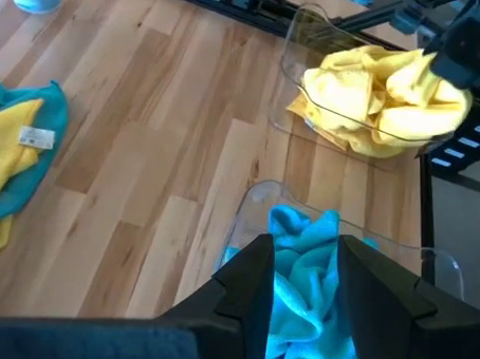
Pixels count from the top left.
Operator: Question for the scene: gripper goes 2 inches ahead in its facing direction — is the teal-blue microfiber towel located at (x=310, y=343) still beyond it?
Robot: yep
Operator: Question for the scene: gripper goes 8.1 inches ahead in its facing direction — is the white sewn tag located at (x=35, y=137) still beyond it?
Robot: yep
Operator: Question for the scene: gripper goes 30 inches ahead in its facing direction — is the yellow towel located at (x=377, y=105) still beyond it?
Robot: nope
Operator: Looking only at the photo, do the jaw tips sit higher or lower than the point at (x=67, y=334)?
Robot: higher
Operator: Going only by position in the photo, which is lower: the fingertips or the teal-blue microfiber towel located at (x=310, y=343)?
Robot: the teal-blue microfiber towel located at (x=310, y=343)
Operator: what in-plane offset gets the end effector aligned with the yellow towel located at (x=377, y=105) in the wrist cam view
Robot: 5.0 inches right, 0.3 inches up
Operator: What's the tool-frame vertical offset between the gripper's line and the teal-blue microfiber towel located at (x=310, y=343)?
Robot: 6.7 inches down
